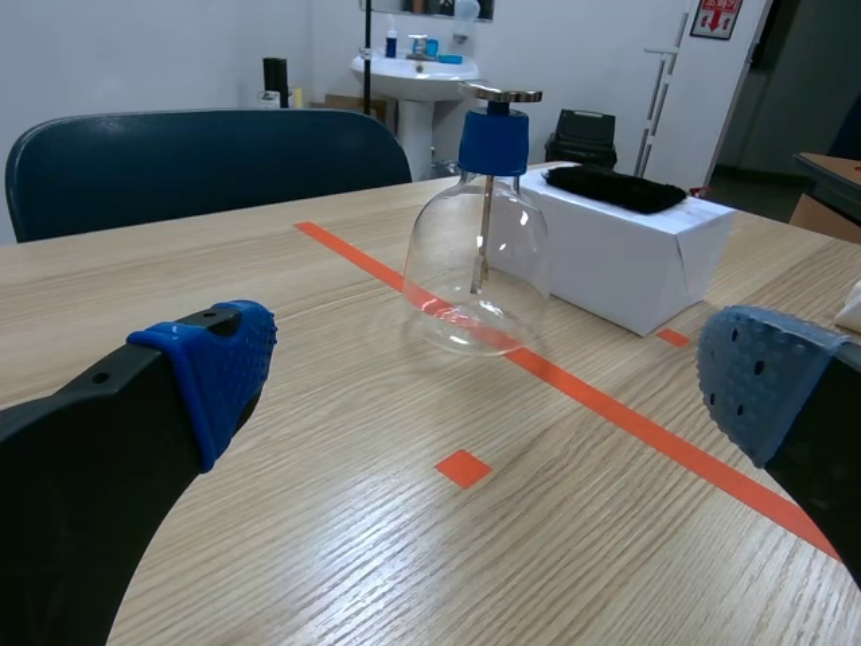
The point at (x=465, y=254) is 6.6 cm above the table.
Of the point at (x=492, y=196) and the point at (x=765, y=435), the point at (x=765, y=435) is higher.
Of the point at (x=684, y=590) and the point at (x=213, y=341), the point at (x=213, y=341) is higher.
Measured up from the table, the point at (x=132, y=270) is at 0.0 cm.
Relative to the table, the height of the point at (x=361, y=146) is 3.7 cm.
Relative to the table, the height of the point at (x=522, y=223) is 8.3 cm.
